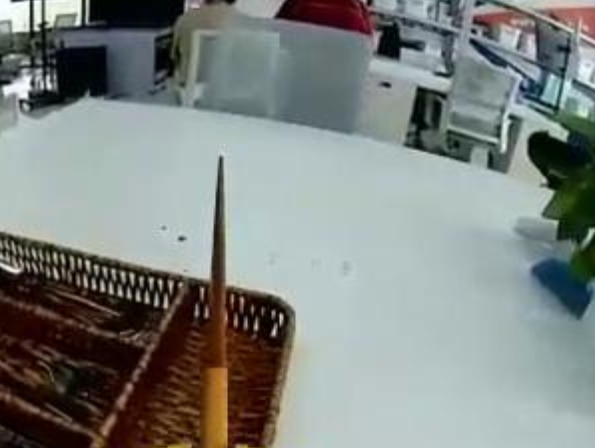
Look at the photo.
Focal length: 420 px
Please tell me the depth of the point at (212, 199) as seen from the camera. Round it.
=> Estimated at 59 cm.
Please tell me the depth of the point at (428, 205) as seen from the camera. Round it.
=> Estimated at 72 cm.
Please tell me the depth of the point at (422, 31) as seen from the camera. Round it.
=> Estimated at 405 cm.
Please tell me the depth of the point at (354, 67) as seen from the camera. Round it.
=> Estimated at 111 cm.
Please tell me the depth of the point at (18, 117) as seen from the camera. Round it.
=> Estimated at 333 cm.
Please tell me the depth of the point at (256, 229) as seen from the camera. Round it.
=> Estimated at 54 cm.
